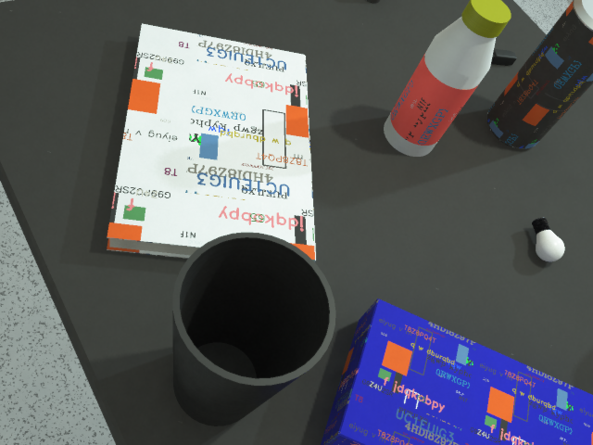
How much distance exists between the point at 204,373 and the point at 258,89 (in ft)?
0.91

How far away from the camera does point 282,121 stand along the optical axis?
468 mm

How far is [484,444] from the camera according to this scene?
1.146 feet

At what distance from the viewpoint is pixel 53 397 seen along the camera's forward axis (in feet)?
3.11

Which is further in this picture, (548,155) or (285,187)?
(548,155)

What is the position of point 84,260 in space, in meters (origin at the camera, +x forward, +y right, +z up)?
(0.383, -0.134, -0.024)

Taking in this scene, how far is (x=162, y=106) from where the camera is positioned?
44.5cm

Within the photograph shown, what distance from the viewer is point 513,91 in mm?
517

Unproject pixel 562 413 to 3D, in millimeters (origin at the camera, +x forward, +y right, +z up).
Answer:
(374, 164, -118)

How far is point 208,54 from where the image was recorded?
486 millimetres

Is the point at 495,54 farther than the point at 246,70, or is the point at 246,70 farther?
the point at 495,54

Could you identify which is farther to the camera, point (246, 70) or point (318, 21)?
point (318, 21)

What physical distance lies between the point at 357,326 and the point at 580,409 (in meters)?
0.15

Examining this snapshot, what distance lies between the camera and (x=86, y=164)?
421mm

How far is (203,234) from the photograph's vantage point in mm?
397

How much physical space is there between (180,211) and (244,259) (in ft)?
0.37
